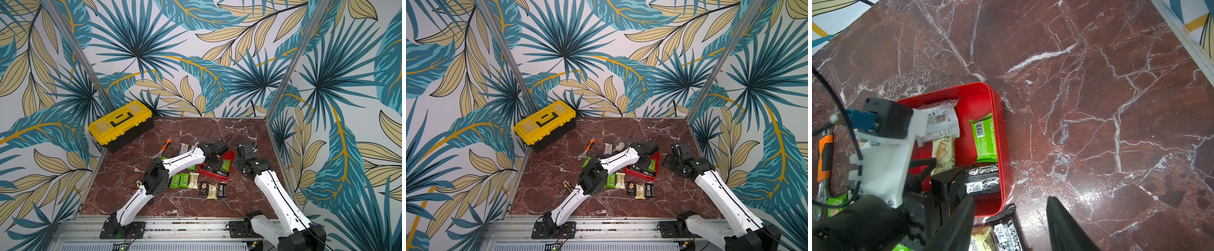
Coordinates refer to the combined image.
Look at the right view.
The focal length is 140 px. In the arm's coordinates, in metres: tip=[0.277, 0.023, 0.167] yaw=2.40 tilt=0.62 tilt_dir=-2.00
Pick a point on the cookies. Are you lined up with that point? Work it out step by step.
Cookies: at (984, 139)
Going straight down, the gripper lands at: (1029, 166)
Gap right in the image ~ -0.076 m
Gap up in the image ~ 0.043 m
Image right, in the arm's axes = (cos(yaw), sin(yaw)) = (cos(2.40), sin(2.40)) = (-0.737, 0.675)
Image up, in the arm's axes = (-sin(yaw), cos(yaw)) = (-0.675, -0.737)
Move = gap right * image right + gap up * image up = -0.076 * (-0.737, 0.675) + 0.043 * (-0.675, -0.737) = (0.027, -0.083) m
New position = tip + move = (0.277, 0.023) + (0.027, -0.083) = (0.304, -0.060) m
Length of the move = sqrt(0.027**2 + (-0.083)**2) = 0.087 m
Lined up (within 0.02 m)? 0.087 >= 0.02, so no
